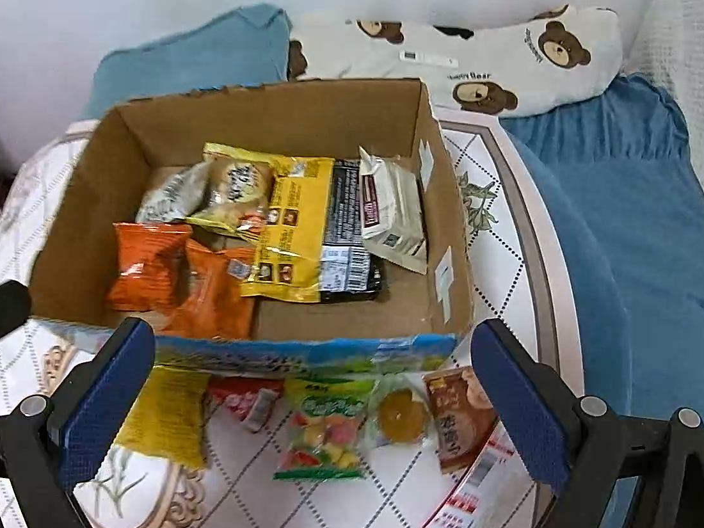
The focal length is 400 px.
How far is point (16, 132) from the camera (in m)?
1.576
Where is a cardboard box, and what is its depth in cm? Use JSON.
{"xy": [72, 217], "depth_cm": 32.2}
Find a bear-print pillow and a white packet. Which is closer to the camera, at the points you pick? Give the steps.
Bear-print pillow: at (494, 63), depth: about 92.1 cm
White packet: at (392, 210), depth: about 32.8 cm
Depths: 32.8 < 92.1
Answer: white packet
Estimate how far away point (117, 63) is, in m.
1.196
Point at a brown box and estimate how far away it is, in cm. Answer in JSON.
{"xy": [282, 118], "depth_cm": 39.3}
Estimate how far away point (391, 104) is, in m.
0.375
